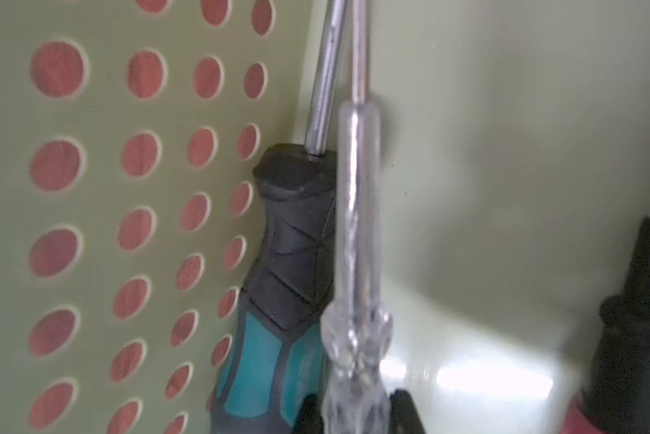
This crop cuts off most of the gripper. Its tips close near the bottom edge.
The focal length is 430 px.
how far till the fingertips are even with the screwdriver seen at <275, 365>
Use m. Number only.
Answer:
0.015
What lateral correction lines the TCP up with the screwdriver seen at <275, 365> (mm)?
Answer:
23 left
